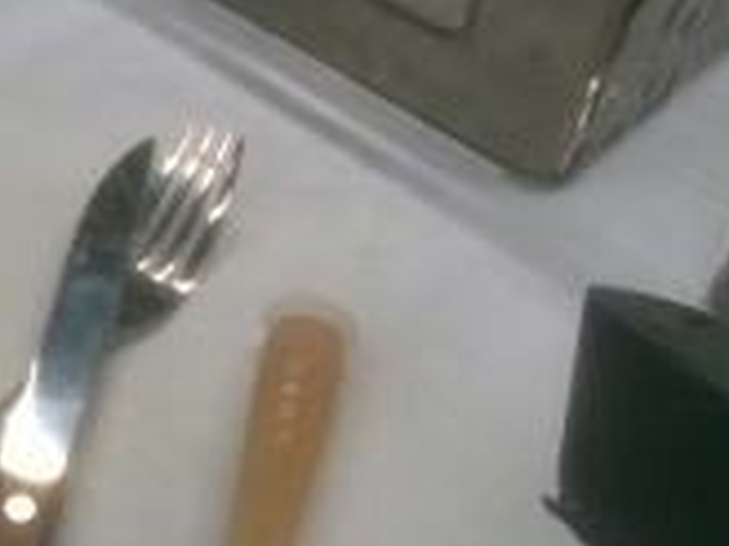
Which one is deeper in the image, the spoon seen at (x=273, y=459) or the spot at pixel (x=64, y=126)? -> I think the spot at pixel (x=64, y=126).
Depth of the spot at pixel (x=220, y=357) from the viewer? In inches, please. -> About 9 inches.
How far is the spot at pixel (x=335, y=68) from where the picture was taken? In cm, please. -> It's roughly 30 centimeters from the lens.
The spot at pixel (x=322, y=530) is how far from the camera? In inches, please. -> 8 inches, roughly.
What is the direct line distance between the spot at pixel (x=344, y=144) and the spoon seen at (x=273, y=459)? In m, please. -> Straight line: 0.11 meters.
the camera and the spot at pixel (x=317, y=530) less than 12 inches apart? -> Yes
